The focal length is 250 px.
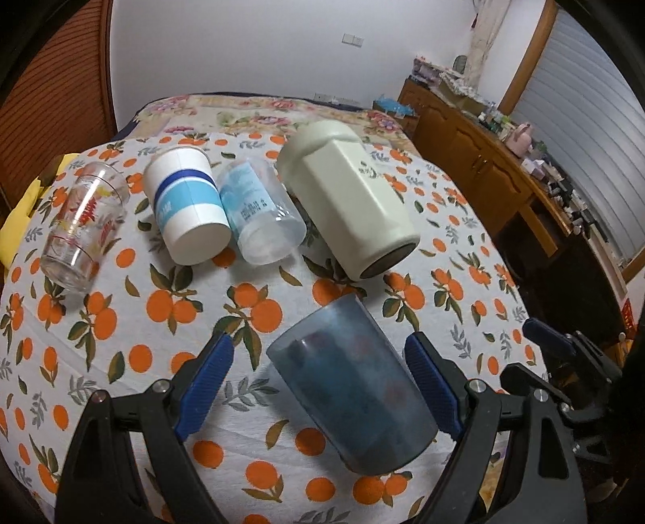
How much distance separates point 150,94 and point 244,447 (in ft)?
7.776

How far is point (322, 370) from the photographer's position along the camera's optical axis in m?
0.114

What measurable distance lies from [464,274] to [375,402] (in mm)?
228

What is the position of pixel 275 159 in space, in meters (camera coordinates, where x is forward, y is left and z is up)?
(0.296, 0.060, 0.142)

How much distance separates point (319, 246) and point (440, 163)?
1670mm

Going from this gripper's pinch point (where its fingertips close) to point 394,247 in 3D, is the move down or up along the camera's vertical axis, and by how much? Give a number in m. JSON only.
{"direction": "up", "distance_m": 0.050}

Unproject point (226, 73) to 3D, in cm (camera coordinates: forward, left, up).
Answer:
(139.9, 74.4, 153.2)

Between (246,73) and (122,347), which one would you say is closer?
(122,347)

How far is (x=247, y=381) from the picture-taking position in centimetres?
15.1

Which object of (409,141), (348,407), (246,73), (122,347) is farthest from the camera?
(246,73)

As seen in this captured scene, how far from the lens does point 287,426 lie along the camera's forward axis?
0.140 metres

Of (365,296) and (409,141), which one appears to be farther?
(409,141)

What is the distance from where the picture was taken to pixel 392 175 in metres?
0.349

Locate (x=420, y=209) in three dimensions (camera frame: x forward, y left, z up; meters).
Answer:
(0.318, -0.138, 0.082)

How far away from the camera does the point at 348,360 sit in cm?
11.4

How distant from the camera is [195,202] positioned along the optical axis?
156 millimetres

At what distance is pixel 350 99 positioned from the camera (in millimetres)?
1829

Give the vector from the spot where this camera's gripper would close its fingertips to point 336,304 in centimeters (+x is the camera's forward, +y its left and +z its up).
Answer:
(-0.5, -0.8, 1.6)

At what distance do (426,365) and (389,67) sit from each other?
93.61 inches

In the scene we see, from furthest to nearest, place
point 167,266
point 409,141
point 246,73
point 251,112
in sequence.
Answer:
point 246,73, point 409,141, point 251,112, point 167,266

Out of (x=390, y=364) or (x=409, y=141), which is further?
(x=409, y=141)

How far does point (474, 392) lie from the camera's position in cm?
6.5

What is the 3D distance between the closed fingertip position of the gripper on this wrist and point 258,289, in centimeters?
8.1

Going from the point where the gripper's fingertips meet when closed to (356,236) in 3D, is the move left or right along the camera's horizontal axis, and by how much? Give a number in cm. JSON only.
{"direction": "right", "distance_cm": 2.6}

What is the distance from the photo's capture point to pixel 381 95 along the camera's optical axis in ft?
5.952

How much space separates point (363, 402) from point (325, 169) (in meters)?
0.168

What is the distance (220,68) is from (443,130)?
1752mm
